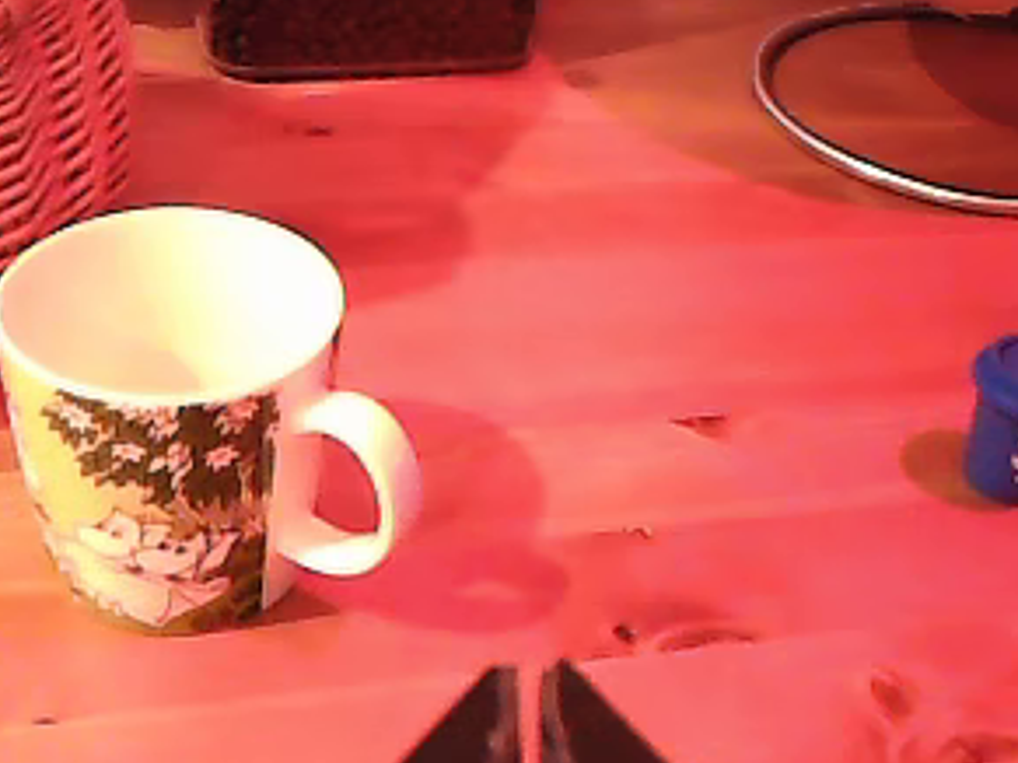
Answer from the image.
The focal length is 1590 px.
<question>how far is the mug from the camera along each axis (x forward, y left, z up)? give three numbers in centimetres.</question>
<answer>(42.2, 7.5, 0.5)</answer>
